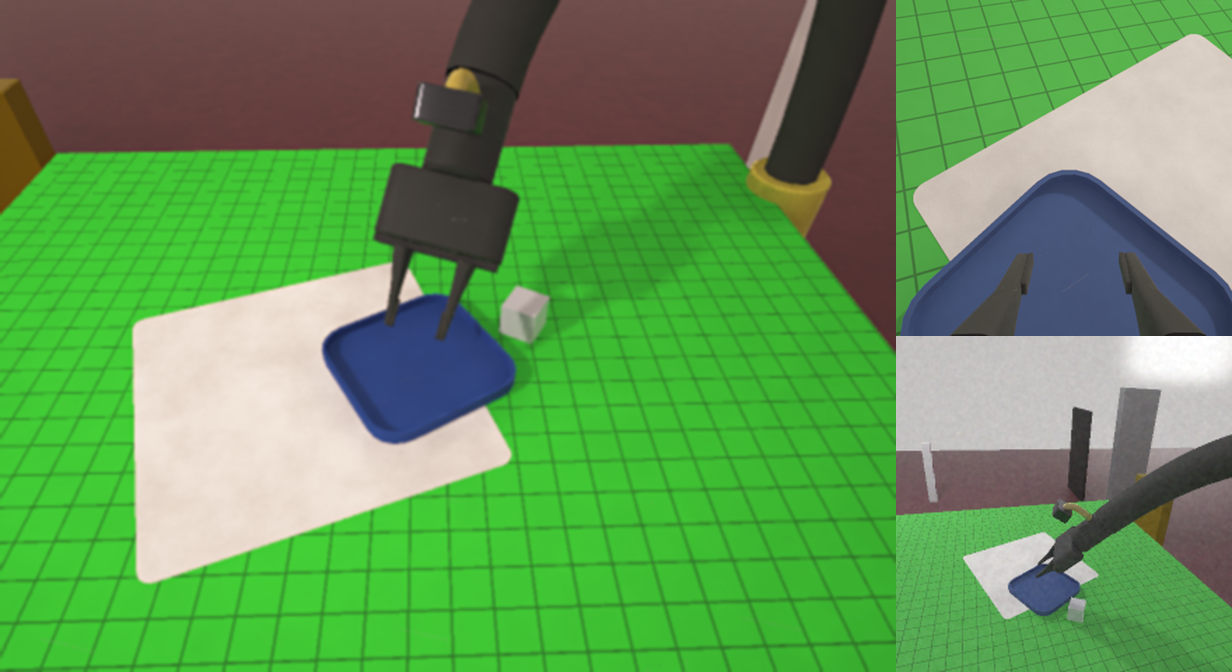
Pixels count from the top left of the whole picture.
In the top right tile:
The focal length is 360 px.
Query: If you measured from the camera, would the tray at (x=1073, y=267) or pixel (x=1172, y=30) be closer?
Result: the tray at (x=1073, y=267)
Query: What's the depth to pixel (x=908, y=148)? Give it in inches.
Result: 9.3in
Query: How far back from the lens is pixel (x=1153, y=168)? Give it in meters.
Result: 0.239m
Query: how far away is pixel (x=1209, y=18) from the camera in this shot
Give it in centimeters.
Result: 32.3cm
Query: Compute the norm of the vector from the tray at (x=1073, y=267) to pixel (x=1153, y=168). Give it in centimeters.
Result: 8.7cm
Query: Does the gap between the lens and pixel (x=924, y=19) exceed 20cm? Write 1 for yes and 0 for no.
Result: 1
